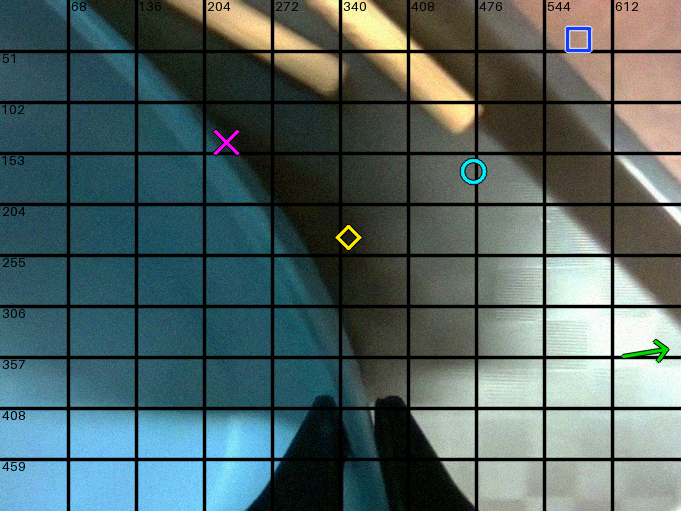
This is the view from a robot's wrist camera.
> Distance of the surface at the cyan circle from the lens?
~9.2 centimeters
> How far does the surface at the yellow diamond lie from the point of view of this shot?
~10.0 centimeters
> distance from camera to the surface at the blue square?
~8.1 centimeters
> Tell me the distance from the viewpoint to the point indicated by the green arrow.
~9.8 centimeters
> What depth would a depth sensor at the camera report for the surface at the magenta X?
~9.7 centimeters
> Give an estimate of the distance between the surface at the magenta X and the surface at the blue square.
~7.1 centimeters
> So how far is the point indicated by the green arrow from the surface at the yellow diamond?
~7.5 centimeters
